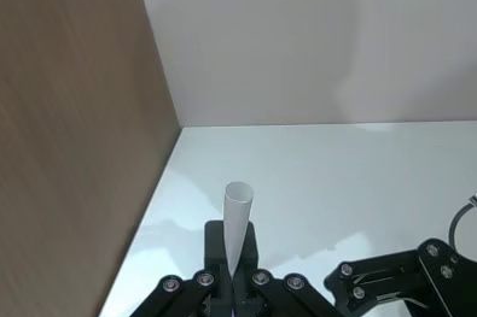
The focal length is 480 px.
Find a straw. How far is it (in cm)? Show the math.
Location: (240, 211)
Opposite edges: (230, 274), (240, 183)
Size in pixels = sqrt((240 - 230)^2 + (274 - 183)^2) = 92 px
Real size ≈ 3.0 cm
Distance = focal length * real size / size in pixels = 480 * 3.0 / 92 = 15.7 cm
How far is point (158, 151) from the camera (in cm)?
66.7
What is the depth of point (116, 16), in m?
0.552
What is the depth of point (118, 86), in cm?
55.6
